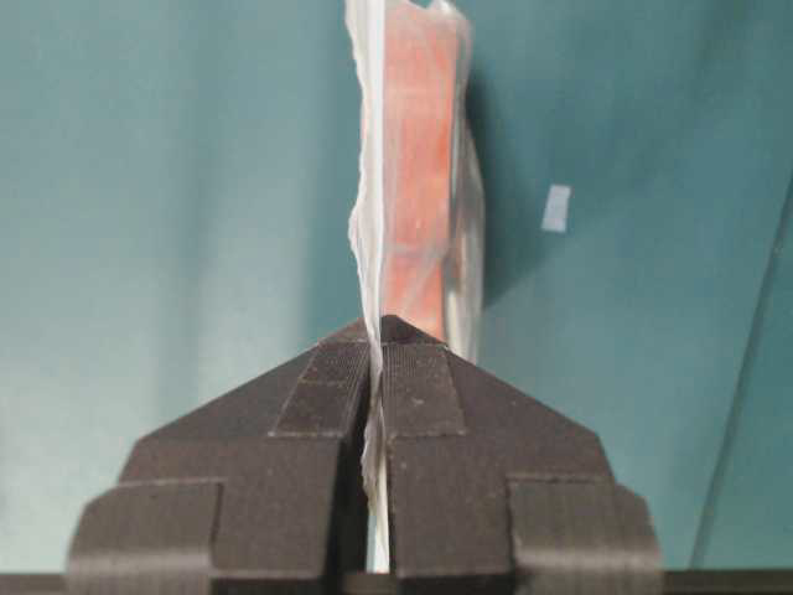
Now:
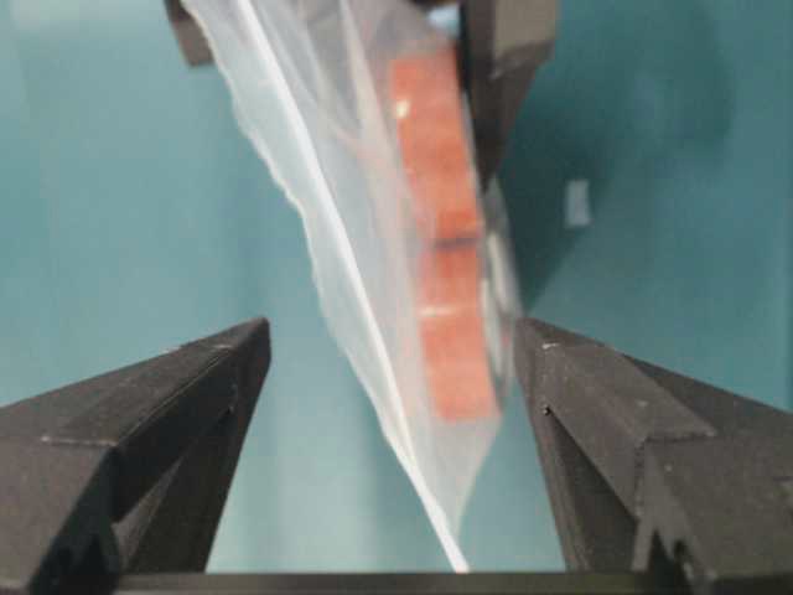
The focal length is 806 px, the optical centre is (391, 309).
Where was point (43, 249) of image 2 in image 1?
out of view
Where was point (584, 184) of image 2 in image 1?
[565, 191]
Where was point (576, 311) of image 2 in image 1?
[533, 317]
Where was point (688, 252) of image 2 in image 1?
[658, 280]
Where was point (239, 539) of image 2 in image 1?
hidden
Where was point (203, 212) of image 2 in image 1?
[158, 137]
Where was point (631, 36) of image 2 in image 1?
[652, 44]
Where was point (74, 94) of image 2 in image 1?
out of view
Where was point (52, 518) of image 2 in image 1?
on the gripper
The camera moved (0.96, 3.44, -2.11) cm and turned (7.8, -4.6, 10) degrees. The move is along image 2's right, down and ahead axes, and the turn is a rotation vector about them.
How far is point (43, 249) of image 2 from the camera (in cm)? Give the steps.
Same point in image 1: out of view, so can't triangulate
Estimated depth ≈ 38.5 cm
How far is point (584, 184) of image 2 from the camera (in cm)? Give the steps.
Same point in image 1: (565, 191)
Lens distortion: small
With the camera's turn undone = (565, 191) rotated by (-7.8, 4.6, -10) degrees = (617, 266)
Disparity in y = 266 − 184 = 82 px
Pixels from centre = 266 − 309 = -43 px
Depth = (focal length × move down − pixels from centre × move ahead) ÷ disparity = (806 × 3.44 − (-43) × (-2.11)) ÷ 82 = (2772.64 − 90.73) ÷ 82 = 2681.91 ÷ 82 = 32.7 cm
